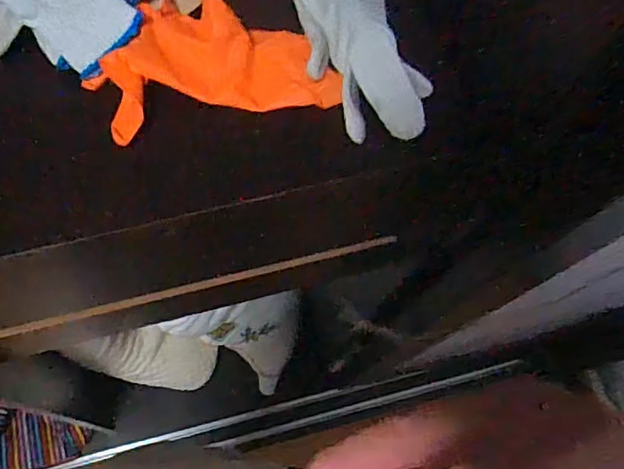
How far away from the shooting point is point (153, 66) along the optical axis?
1.210ft

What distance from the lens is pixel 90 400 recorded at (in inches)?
40.38

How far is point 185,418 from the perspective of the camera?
1107mm

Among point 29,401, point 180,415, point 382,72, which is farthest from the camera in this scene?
point 180,415

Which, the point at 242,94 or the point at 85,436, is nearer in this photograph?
the point at 242,94

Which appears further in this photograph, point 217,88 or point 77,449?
point 77,449

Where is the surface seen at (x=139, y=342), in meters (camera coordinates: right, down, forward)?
(-0.326, 0.202, 1.014)

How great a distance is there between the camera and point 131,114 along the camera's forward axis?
362 millimetres

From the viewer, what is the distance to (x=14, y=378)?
0.948 m

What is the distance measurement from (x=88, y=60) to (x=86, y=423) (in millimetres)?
862

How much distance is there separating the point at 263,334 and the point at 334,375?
15.4cm

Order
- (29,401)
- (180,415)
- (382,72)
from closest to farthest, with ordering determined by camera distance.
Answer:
(382,72) → (29,401) → (180,415)

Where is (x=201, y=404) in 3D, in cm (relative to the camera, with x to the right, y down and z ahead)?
(-22.7, 34.8, 111.4)

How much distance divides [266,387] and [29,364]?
0.453 m

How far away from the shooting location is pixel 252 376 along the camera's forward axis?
1.116 meters

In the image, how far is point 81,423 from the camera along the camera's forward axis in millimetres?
1021

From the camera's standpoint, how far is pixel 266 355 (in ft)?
3.553

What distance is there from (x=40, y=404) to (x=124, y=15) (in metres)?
0.852

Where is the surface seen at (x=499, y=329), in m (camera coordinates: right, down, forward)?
(0.221, 0.113, 0.685)

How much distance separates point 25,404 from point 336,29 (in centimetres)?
90.4

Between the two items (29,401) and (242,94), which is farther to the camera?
(29,401)

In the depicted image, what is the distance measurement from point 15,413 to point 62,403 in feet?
0.271

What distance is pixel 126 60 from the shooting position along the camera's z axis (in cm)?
35.8
